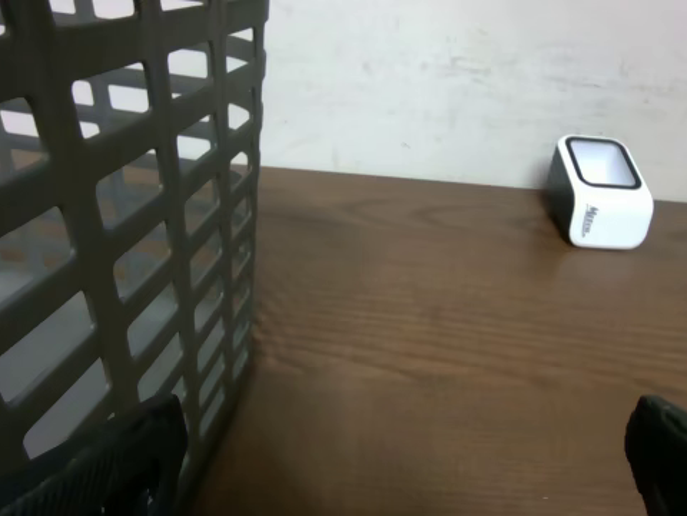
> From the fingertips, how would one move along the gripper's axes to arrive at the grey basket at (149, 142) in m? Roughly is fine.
0.07 m left, then 0.05 m up, then 0.06 m forward
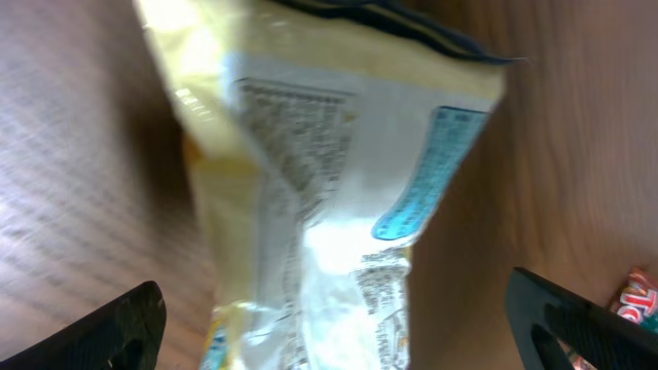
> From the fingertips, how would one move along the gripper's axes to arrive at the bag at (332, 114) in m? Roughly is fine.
0.00 m right, then 0.05 m up, then 0.03 m forward
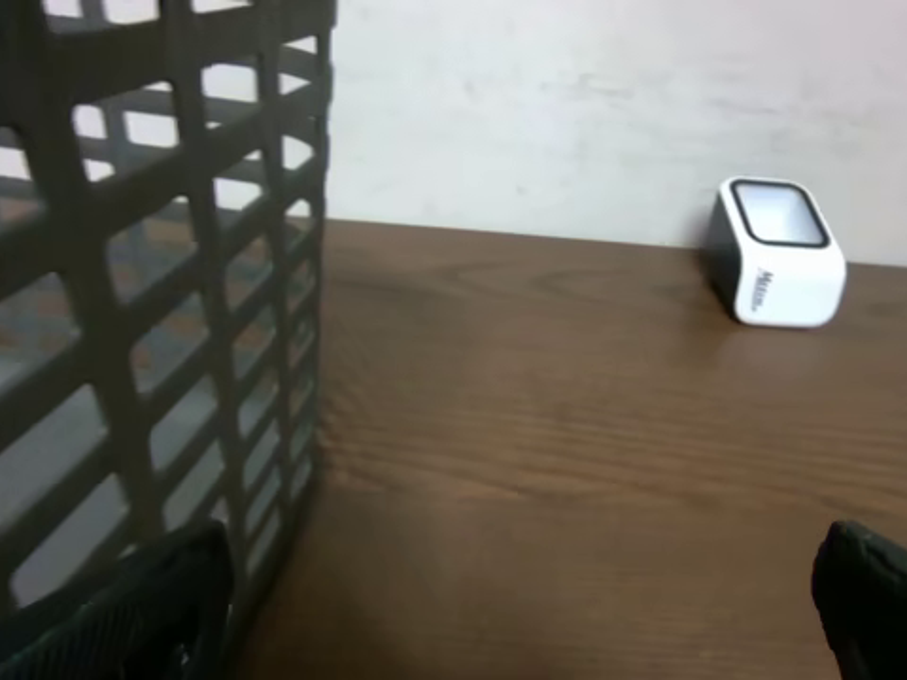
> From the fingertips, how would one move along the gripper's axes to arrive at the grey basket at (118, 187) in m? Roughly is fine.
0.07 m left, then 0.05 m up, then 0.04 m forward
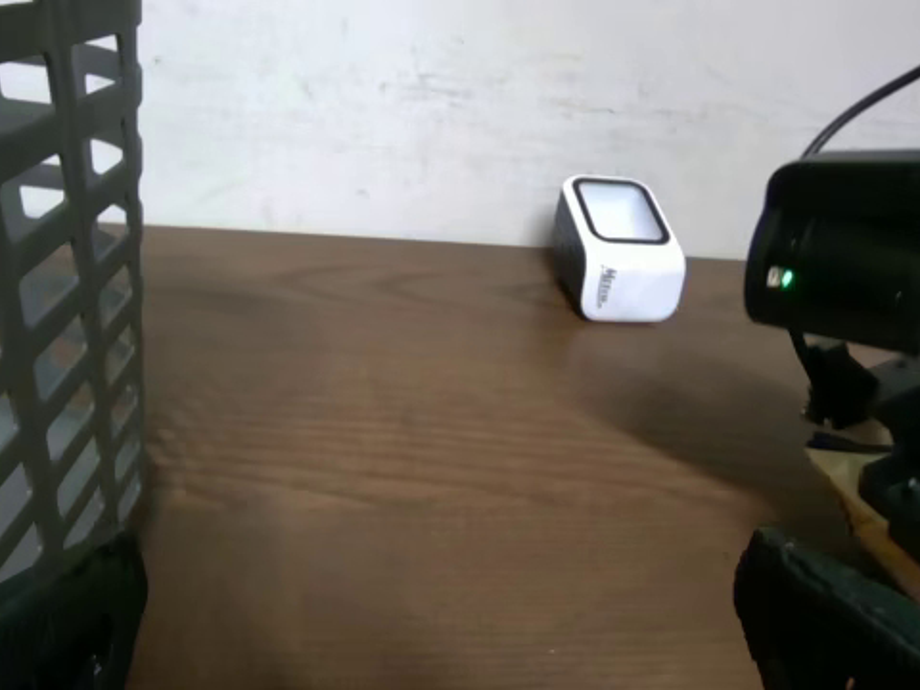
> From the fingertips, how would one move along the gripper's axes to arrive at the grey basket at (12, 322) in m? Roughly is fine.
0.10 m left, then 0.01 m up, then 0.06 m forward
